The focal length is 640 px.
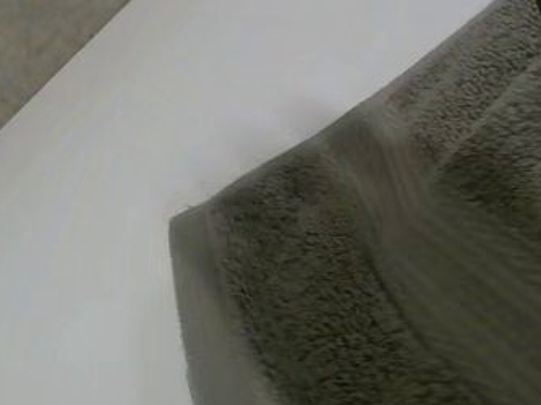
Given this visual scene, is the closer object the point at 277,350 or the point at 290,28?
the point at 277,350

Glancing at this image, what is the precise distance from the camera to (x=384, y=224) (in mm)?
229

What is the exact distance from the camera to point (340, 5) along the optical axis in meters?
0.345

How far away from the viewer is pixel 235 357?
236 mm

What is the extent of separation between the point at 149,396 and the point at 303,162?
11.4cm

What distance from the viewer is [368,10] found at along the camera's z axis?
324 millimetres

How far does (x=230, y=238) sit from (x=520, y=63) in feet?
0.449

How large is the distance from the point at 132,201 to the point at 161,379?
0.128 m

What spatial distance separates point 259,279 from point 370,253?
49 millimetres

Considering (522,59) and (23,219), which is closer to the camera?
(522,59)

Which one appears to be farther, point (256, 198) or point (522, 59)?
point (256, 198)

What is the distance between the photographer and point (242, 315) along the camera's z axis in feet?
0.810

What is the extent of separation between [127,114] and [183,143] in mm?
100

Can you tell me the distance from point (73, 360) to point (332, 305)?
0.462ft

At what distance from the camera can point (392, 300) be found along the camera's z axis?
0.209m

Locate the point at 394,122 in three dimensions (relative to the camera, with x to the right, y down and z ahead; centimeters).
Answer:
(5.0, -3.3, 25.9)

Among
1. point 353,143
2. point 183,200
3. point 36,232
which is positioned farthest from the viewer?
point 36,232

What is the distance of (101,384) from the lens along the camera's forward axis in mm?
277

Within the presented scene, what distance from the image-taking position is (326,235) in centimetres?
24.4

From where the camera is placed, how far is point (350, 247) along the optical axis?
0.233 m

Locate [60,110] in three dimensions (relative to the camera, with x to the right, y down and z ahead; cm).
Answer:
(-18.4, -8.0, 54.7)

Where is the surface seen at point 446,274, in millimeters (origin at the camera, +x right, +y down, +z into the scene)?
(54, 22, 202)

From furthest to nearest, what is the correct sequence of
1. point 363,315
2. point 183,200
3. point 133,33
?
point 133,33 → point 183,200 → point 363,315
